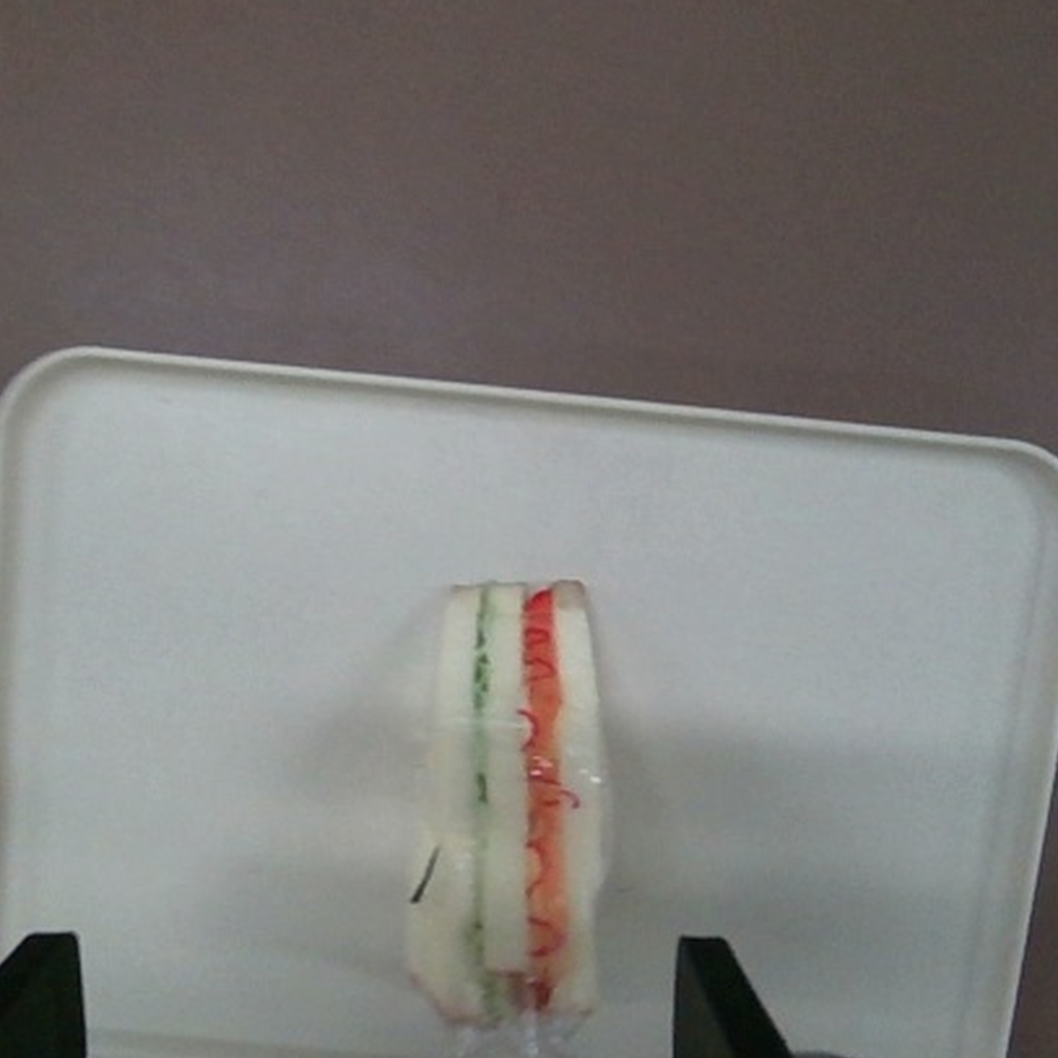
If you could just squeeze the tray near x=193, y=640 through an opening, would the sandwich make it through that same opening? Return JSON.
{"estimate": "yes"}
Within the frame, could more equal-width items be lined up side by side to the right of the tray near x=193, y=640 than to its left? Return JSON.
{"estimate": "yes"}
